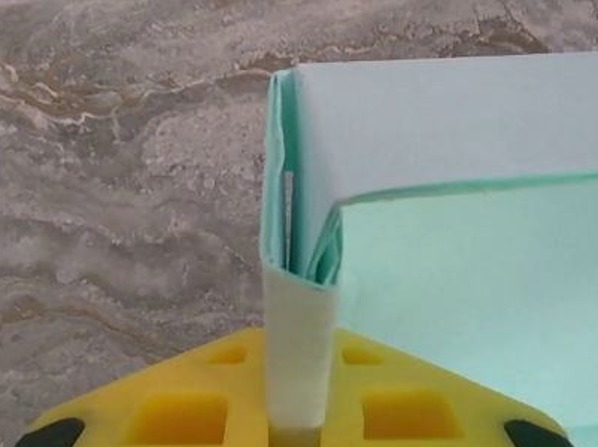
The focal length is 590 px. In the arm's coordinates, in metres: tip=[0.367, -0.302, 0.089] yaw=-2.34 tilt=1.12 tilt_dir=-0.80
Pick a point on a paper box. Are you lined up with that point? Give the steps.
Paper box: pixel (546, 276)
Spot straight below the gripper: (292, 362)
Gap right in the image ≈ 0.047 m
Gap up in the image ≈ 0.018 m
Image right, in the arm's axes = (cos(yaw), sin(yaw)) = (cos(-2.34), sin(-2.34)) = (-0.696, -0.718)
Image up, in the arm's axes = (-sin(yaw), cos(yaw)) = (0.718, -0.696)
Move = gap right × image right + gap up × image up = 0.047 × (-0.696, -0.718) + 0.018 × (0.718, -0.696) = (-0.020, -0.046) m
New position = tip + move = (0.367, -0.302) + (-0.020, -0.046) = (0.347, -0.348) m
Length of the move = √((-0.020)² + (-0.046)²) = 0.050 m
Lined up (within 0.02 m)? 0.050 ≥ 0.02, so no
